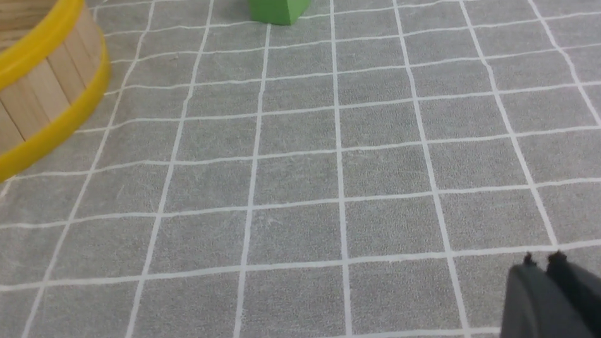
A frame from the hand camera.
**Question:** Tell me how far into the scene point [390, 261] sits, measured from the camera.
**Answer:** 27.1 cm

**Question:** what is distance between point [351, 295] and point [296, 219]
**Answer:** 5.5 cm

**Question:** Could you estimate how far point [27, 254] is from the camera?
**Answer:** 30.5 cm

